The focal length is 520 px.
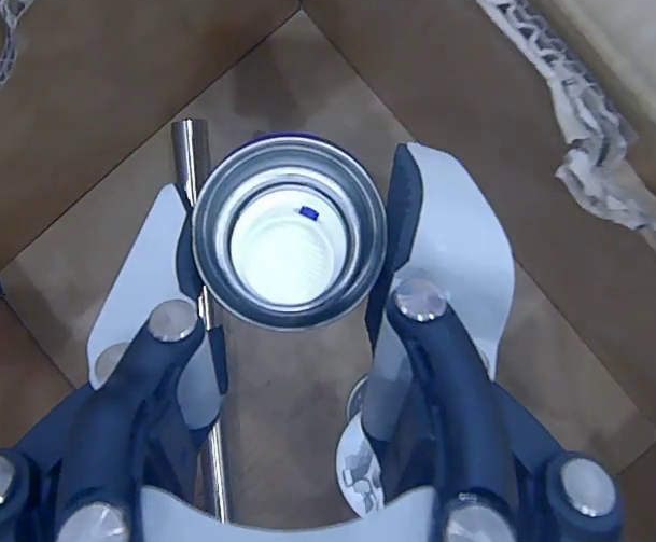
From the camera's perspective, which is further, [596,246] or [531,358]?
[531,358]

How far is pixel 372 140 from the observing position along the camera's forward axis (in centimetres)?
25.6

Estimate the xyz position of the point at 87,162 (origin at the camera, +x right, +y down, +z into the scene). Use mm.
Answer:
(-110, -45, 227)

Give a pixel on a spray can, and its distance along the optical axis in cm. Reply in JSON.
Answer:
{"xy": [284, 253], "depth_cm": 11.0}

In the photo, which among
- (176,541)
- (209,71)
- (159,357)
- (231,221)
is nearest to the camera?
(176,541)

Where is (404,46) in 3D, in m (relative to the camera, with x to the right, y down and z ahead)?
(0.025, -0.073, 0.168)

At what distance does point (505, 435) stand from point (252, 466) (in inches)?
8.81

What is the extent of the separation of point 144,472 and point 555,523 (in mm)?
57

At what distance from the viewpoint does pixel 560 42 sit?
0.107 m

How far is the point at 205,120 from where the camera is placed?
0.822 ft

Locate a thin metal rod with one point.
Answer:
(194, 166)

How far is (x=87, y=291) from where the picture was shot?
0.882 feet

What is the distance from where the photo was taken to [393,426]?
10.0 cm

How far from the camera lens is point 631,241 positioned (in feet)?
0.458

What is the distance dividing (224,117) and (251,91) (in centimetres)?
1.9

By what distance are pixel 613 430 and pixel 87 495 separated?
27.8cm

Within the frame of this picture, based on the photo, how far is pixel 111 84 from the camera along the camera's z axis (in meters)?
0.177

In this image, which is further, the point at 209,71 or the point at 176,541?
the point at 209,71

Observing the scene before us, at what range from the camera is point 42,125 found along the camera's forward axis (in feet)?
0.554
